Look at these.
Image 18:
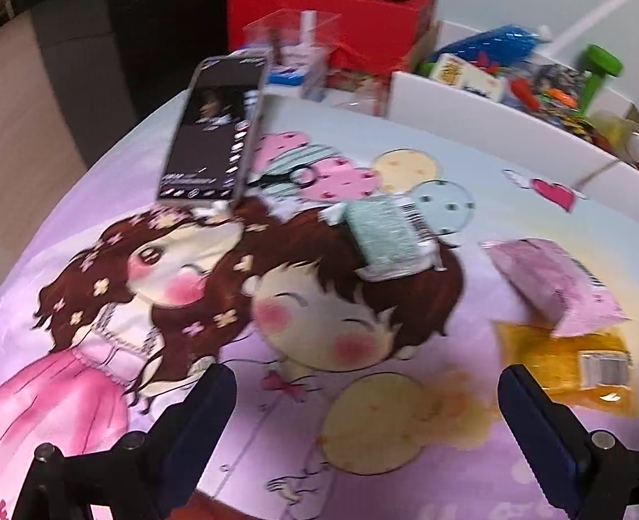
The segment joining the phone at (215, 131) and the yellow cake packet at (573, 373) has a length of 32 cm.
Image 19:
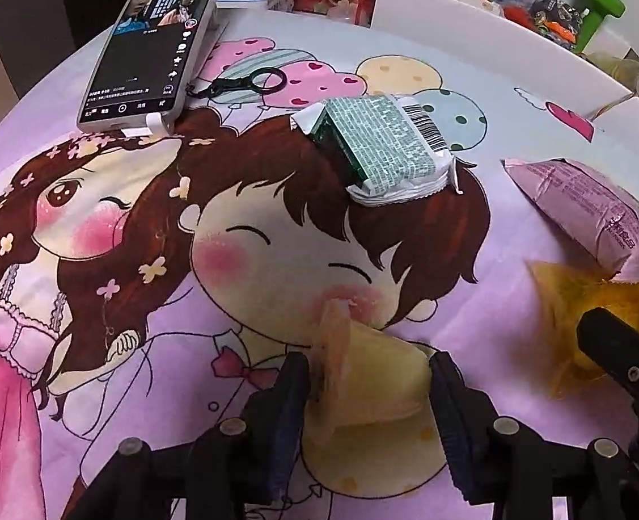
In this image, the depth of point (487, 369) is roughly 13 cm.
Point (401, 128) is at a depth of 15 cm.
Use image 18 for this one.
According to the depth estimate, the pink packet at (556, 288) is 18 cm from the camera.
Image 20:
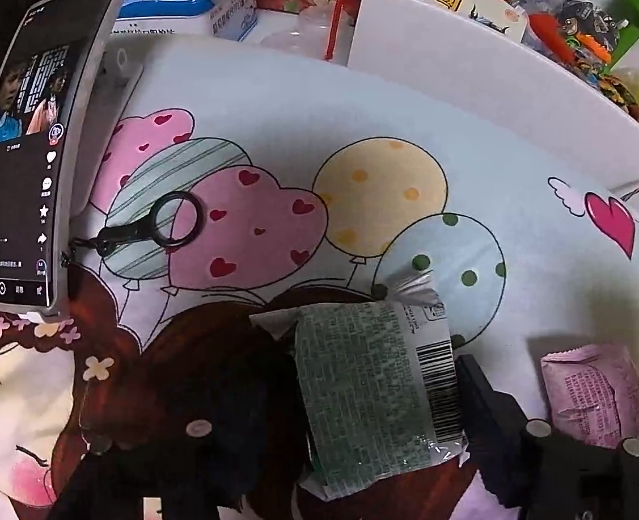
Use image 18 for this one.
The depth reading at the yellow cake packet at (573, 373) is 15 cm.
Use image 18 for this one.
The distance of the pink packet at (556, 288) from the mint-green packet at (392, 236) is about 11 cm.
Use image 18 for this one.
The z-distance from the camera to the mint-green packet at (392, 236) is 23 cm.
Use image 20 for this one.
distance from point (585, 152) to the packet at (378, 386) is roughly 23 cm
